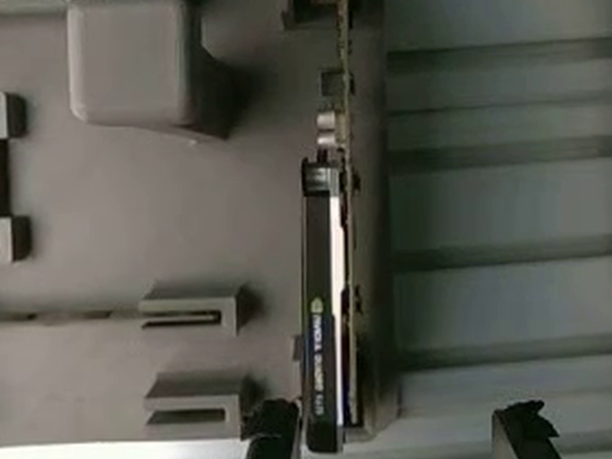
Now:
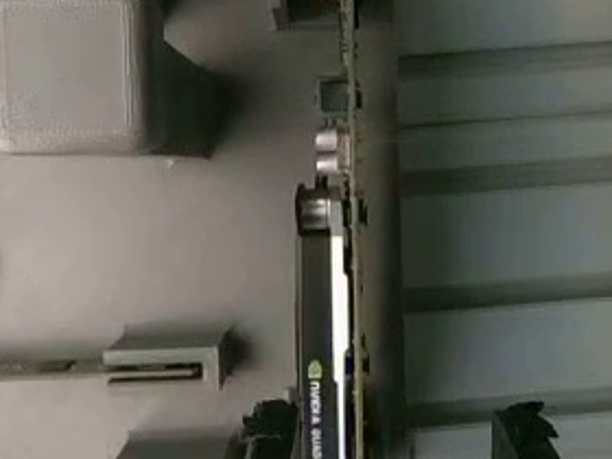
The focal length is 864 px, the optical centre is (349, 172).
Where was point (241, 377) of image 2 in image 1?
[254, 325]
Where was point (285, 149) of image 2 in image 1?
[291, 131]
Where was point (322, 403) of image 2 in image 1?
[322, 333]
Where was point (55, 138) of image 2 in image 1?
[122, 110]
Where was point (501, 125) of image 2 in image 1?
[476, 111]
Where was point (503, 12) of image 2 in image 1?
[478, 14]
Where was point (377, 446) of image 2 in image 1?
[368, 381]
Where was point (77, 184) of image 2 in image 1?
[114, 161]
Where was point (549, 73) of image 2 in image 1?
[518, 66]
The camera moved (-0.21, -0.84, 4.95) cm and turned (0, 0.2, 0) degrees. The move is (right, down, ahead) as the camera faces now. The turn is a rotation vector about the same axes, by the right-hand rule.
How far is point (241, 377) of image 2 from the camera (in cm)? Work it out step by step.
In image 1: (254, 325)
Lens distortion: small
Without the rotation = (254, 325) rotated by (0, -0.2, 0) degrees = (251, 325)
Shift in y = 325 - 377 = -52 px
Pixels from centre = 325 - 172 = 153 px
Depth = (focal length * move down - pixels from centre * move ahead) / shift = (864 * (-0.84) - 153 * 4.95) / (-52) = (-725.76 - 757.35) / (-52) = -1483.11 / (-52) = 28.5 cm
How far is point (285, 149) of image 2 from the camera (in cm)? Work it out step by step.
In image 1: (291, 131)
Lens distortion: small
Without the rotation = (291, 131) rotated by (0, -0.2, 0) degrees = (288, 131)
Shift in y = 131 - 149 = -18 px
Pixels from centre = 131 - 172 = -41 px
Depth = (focal length * move down - pixels from centre * move ahead) / shift = (864 * (-0.84) - (-41) * 4.95) / (-18) = (-725.76 - (-202.95)) / (-18) = -522.81 / (-18) = 29.0 cm
